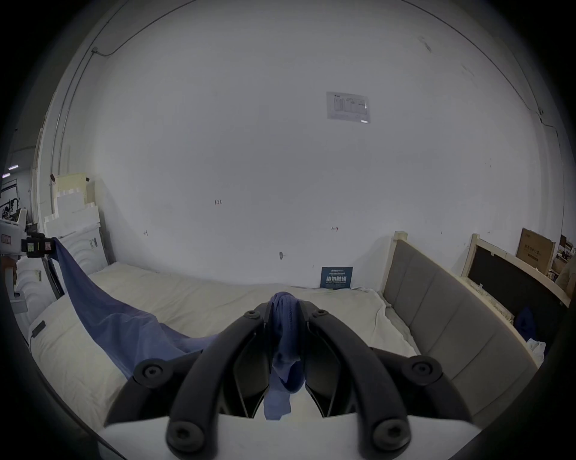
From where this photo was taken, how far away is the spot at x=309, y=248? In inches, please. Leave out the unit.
34.9
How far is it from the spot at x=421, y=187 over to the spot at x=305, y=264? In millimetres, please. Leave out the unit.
805
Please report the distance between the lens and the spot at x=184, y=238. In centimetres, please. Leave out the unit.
92.3
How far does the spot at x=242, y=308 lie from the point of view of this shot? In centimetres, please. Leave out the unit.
71.2
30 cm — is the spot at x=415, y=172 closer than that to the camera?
no
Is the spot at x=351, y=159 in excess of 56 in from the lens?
no
